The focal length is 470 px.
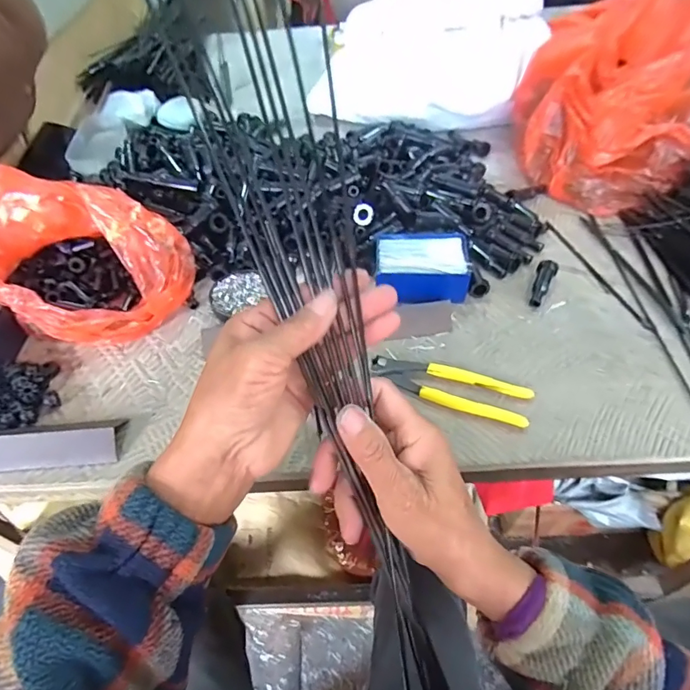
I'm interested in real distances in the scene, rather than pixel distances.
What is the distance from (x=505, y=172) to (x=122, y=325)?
627mm

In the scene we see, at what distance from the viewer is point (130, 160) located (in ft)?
2.300

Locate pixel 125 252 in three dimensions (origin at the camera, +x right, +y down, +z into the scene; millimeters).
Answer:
(-268, -111, 566)

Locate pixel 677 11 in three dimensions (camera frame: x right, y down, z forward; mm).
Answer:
(458, -458, 690)

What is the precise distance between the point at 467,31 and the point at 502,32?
5.5 centimetres

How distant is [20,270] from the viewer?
0.567 m

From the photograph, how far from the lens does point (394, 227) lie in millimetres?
619

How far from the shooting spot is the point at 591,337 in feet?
1.749

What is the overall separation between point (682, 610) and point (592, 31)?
47.58 inches

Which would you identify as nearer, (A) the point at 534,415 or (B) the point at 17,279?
(A) the point at 534,415

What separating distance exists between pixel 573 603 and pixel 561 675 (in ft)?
0.122

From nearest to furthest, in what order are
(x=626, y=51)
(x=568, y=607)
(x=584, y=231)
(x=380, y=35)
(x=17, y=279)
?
1. (x=568, y=607)
2. (x=17, y=279)
3. (x=584, y=231)
4. (x=626, y=51)
5. (x=380, y=35)

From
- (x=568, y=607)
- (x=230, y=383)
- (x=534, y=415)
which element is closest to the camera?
(x=230, y=383)

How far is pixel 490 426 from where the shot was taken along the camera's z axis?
1.513ft

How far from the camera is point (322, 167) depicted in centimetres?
69.4

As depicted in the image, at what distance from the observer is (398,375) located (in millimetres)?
487

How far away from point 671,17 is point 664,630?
127.8 centimetres

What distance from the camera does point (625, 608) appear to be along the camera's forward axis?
0.249 meters

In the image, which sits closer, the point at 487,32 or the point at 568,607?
the point at 568,607

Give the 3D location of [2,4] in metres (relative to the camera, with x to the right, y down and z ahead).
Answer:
(-0.448, -0.442, 0.622)

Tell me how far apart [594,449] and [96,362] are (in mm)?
539

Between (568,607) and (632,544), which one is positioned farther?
(632,544)

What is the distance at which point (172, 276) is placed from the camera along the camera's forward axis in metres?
0.564
